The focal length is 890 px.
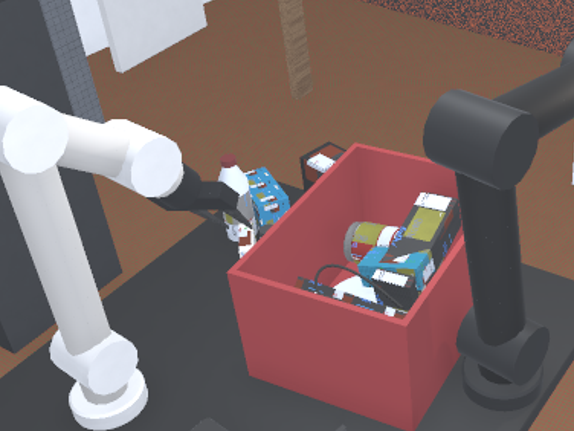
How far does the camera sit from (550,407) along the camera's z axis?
2504 mm

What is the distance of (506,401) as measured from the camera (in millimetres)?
1318

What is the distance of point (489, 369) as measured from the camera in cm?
131.8

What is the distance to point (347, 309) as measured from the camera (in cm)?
125.1

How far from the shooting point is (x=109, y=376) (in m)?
1.379

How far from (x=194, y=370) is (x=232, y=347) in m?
0.076

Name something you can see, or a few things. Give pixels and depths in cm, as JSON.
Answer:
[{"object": "box", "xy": [266, 197], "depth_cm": 176.8}]

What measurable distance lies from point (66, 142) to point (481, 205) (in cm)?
53.8

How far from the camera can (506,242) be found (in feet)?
3.772

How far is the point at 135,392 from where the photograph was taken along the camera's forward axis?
4.713ft

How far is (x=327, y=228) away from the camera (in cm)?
157.5

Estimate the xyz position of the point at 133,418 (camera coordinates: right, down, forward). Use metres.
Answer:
(-0.239, 0.318, 1.433)

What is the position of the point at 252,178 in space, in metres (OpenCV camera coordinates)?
(-0.069, -0.076, 1.833)
